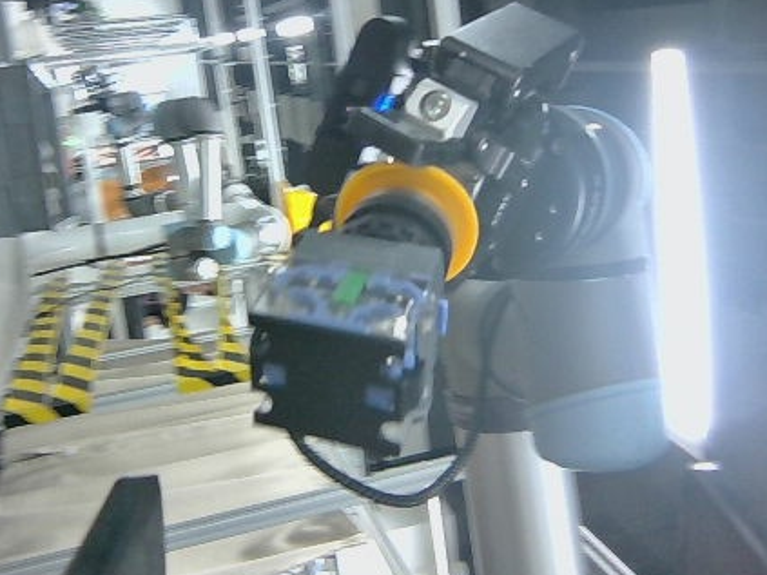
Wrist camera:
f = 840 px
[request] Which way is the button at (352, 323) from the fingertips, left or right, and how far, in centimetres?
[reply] Around 1.2 cm to the left.
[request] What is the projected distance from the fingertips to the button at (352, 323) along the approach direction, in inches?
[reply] 2.9 in in the pointing direction.
